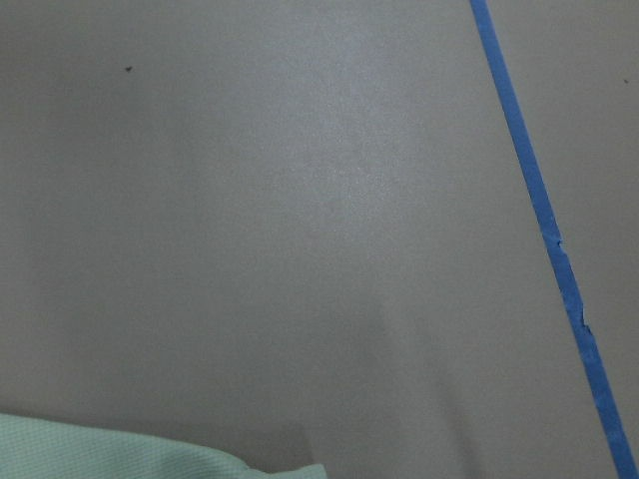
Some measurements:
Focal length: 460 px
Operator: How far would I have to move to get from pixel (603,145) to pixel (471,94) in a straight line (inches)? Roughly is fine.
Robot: Just about 3 inches.
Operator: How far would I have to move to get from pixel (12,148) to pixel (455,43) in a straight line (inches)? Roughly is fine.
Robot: Just about 10 inches.
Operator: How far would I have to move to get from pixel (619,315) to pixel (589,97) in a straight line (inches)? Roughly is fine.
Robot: Just about 5 inches.
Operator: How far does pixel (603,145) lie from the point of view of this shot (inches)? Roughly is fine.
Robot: Around 10 inches.
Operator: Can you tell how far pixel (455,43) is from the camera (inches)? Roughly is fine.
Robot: It's roughly 11 inches from the lens.
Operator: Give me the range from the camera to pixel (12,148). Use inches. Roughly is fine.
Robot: I'd say 10 inches.
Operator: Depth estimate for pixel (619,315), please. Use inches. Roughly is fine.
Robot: It's about 9 inches away.
